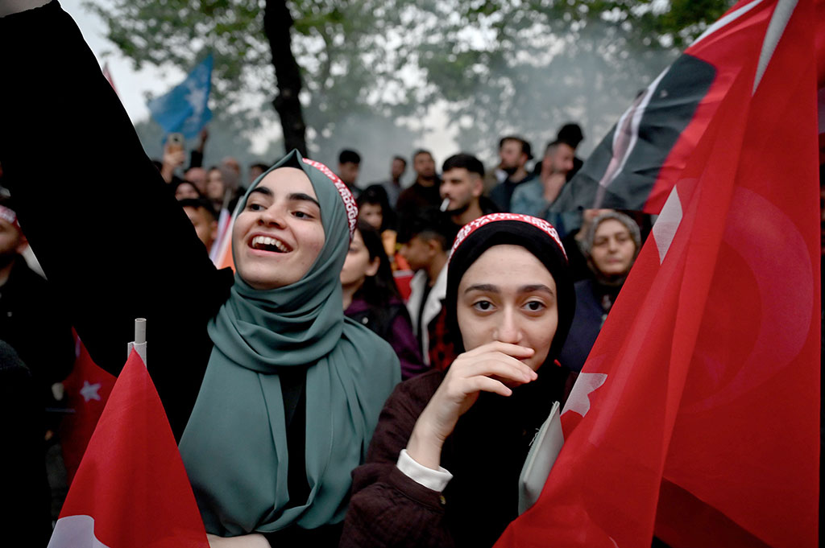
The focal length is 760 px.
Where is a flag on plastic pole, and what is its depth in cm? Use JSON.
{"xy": [131, 478], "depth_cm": 91.0}
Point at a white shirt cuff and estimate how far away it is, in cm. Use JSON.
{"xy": [423, 473], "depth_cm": 93.6}
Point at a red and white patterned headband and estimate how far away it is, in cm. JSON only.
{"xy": [506, 217], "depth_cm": 114.3}
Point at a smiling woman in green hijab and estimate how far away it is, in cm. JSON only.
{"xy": [279, 348], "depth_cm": 116.0}
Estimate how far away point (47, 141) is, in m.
0.99
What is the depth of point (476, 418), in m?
1.06
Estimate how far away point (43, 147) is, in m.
0.99
